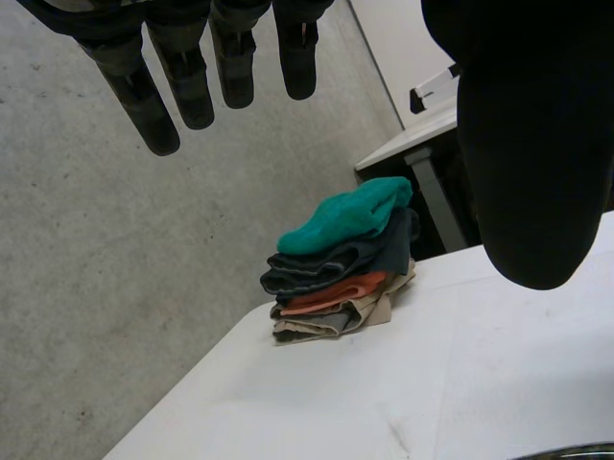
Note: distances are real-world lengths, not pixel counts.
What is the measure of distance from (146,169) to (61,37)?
0.988 feet

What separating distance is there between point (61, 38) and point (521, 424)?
0.982m

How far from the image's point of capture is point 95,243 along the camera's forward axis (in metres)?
0.693

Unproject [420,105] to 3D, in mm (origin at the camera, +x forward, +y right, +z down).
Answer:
(2004, 602, -682)

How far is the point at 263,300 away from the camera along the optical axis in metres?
1.012

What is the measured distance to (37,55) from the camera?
0.709m

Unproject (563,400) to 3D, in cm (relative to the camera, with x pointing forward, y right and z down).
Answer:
(31.3, 21.4, 14.0)

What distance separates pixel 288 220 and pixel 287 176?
167 mm

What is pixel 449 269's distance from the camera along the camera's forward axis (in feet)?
2.098

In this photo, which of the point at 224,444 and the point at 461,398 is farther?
the point at 224,444

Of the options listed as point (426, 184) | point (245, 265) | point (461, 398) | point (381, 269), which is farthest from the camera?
point (426, 184)

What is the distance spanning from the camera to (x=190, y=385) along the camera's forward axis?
2.295 feet

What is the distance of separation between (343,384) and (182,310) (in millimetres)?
453

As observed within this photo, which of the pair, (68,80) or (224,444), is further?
(68,80)

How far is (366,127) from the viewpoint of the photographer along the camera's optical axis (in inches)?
82.05

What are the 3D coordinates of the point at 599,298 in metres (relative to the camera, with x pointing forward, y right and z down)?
(0.404, 0.315, 0.071)

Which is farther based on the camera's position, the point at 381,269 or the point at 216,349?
the point at 216,349

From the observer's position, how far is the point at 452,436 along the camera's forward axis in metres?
0.330

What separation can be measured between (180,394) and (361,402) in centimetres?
40.4

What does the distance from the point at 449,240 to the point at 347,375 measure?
142.6 centimetres

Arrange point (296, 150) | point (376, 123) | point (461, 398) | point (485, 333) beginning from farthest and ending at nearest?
point (376, 123) → point (296, 150) → point (485, 333) → point (461, 398)

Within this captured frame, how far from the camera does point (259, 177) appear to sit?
115.8cm

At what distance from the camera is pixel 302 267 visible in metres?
0.603
